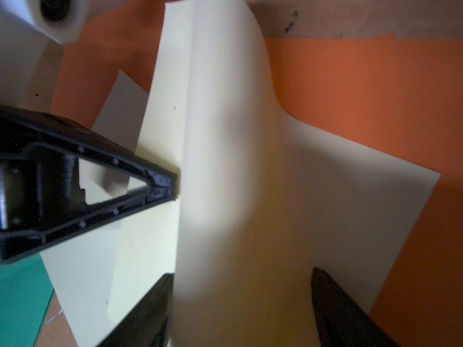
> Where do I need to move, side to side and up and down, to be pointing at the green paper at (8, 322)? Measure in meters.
0.243 left, 0.135 down
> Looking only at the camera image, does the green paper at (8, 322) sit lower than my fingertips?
yes
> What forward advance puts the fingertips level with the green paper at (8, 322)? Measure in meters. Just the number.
0.053
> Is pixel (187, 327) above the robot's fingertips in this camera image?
no
